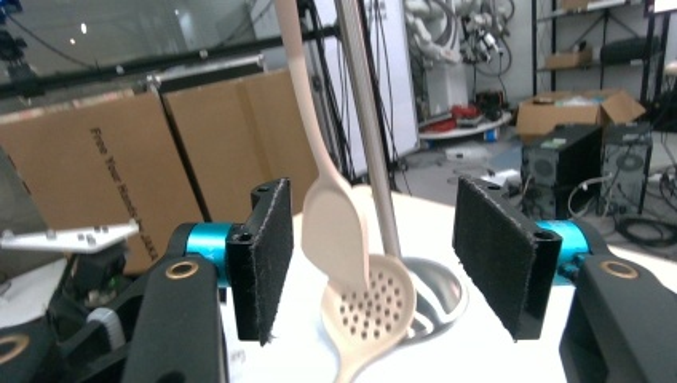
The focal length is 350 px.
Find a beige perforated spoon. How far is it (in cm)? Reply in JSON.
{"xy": [368, 315], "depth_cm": 35.6}
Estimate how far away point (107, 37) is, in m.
2.269
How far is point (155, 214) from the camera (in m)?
1.790
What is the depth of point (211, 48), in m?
1.123
